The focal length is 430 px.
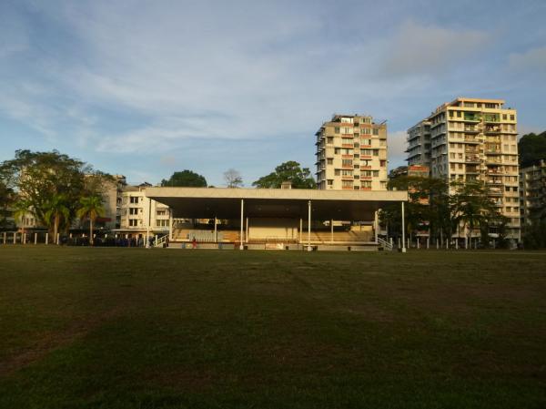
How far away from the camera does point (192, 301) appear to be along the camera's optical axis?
30.4ft

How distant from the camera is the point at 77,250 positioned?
34.1 m

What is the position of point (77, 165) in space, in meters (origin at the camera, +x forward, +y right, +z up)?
(61.59, -27.91, 5.60)

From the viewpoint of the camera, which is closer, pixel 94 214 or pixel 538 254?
pixel 538 254

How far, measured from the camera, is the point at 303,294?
423 inches

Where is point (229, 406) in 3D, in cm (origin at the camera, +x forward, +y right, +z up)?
(389, -39, -183)

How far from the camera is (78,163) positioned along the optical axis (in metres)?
61.5

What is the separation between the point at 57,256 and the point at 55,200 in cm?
3483

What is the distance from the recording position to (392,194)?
43.6m

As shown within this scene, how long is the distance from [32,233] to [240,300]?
249 ft

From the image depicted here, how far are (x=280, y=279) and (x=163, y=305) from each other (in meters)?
6.06

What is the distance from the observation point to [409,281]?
13859 mm

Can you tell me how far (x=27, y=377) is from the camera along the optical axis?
450 centimetres

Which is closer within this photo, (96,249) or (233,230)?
(96,249)

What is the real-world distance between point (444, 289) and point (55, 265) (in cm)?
1577

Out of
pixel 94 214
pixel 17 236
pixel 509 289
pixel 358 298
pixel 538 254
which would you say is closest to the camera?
pixel 358 298

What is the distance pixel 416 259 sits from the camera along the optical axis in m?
27.9

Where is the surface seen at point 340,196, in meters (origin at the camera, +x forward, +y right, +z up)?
(43.53, 6.85, 0.83)

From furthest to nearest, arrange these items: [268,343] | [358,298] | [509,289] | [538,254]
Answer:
[538,254], [509,289], [358,298], [268,343]

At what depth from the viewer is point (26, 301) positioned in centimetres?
890

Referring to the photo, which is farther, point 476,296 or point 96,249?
point 96,249

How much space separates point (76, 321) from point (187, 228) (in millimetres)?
53569

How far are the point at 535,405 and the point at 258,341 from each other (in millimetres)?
3337
